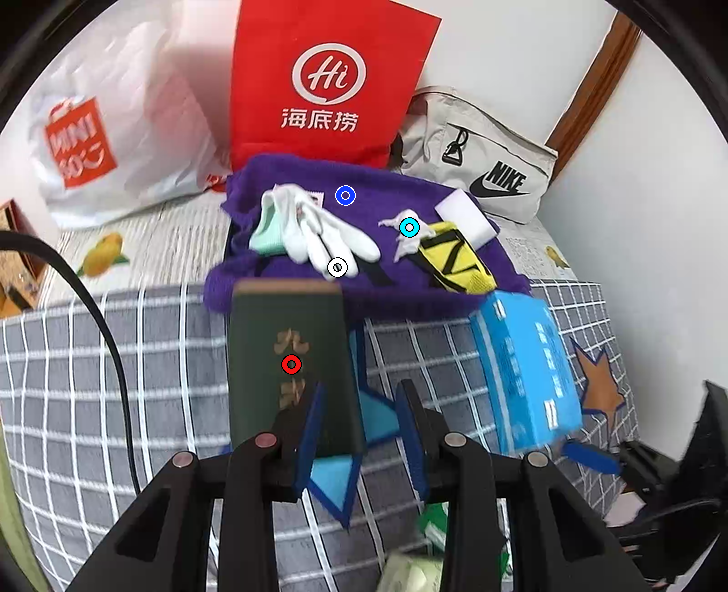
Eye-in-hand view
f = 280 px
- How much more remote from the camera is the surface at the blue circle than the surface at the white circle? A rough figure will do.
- Relative to the surface at the white circle, the surface at the blue circle is further back by 7 centimetres.
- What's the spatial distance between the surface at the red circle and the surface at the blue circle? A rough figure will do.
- The Euclidean distance from the surface at the red circle to the surface at the blue circle measures 26 centimetres.
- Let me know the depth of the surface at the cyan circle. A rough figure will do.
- The camera sees the surface at the cyan circle at a depth of 29 centimetres.
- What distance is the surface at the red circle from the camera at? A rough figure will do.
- Along the camera's viewing axis, the surface at the red circle is 16 centimetres out.
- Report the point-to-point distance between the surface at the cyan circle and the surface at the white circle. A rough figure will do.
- In the real scene, the surface at the cyan circle and the surface at the white circle are separated by 9 centimetres, point to point.
